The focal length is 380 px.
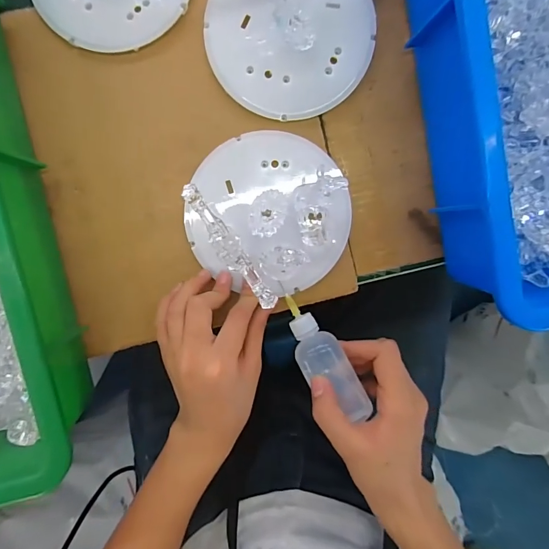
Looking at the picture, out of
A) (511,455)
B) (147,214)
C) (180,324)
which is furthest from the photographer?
(511,455)

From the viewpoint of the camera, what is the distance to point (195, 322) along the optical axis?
0.267 m

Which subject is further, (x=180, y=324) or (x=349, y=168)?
(x=349, y=168)

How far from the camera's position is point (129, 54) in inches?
11.02

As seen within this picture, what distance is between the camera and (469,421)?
0.966 metres

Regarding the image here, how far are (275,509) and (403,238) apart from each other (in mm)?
277

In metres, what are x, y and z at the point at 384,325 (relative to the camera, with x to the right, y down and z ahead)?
(0.129, 0.059, 0.474)

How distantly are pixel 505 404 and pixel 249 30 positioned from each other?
0.914 m

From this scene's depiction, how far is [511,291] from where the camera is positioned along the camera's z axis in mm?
240

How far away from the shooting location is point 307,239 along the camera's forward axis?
0.300 m

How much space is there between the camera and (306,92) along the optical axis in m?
0.293

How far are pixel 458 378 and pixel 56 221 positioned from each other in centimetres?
93.5

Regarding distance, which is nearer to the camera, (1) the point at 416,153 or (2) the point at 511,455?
(1) the point at 416,153

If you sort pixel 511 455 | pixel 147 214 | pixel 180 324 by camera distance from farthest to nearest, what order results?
pixel 511 455, pixel 147 214, pixel 180 324

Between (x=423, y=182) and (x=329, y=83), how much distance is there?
0.365ft

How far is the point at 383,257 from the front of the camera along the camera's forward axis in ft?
1.062

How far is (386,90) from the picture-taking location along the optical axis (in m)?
0.307

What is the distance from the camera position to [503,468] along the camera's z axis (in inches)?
45.39

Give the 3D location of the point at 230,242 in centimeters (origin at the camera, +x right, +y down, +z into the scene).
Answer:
(-3.5, -2.6, 29.8)

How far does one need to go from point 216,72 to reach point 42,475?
0.295 meters

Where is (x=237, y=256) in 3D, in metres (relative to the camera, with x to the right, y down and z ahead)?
(-0.031, -0.015, 0.300)

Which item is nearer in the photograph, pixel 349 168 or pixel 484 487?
pixel 349 168
